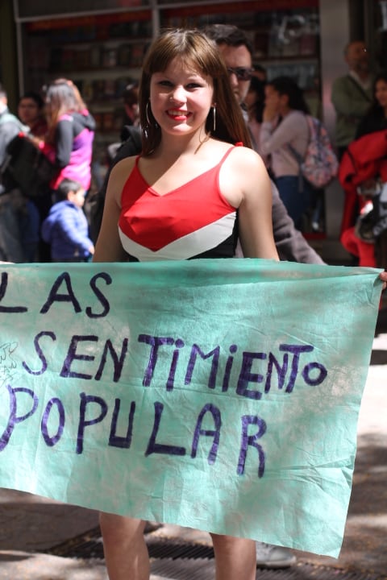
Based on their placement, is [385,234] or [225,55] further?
[385,234]

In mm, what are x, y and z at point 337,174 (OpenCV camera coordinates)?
(1422, -1143, 10477)

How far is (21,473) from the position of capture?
325 cm

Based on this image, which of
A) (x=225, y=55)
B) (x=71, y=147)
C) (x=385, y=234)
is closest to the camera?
(x=225, y=55)

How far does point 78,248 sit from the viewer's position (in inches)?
349

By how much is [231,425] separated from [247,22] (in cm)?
1006

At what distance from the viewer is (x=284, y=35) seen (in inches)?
481

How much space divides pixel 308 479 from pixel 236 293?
1.84 feet

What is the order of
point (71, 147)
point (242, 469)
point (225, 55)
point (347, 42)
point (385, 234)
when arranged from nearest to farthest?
point (242, 469) < point (225, 55) < point (385, 234) < point (71, 147) < point (347, 42)

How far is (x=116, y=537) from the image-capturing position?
315 cm

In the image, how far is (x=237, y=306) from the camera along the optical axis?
3020mm

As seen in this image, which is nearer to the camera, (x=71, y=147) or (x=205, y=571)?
(x=205, y=571)

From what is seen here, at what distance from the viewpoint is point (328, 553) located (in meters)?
2.79

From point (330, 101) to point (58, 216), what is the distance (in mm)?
4131

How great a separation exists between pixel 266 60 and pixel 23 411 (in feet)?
32.1

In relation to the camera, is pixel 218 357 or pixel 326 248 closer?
pixel 218 357

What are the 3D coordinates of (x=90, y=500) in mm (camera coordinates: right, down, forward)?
(-302, 619, 3113)

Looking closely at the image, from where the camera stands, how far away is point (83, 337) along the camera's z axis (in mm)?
3219

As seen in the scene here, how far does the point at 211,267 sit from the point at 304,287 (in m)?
0.28

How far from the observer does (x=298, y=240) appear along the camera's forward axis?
12.7 ft

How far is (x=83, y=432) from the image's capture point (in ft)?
10.3

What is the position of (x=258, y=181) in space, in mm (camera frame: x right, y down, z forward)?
(191, -320, 3125)

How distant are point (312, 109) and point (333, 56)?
0.66 m
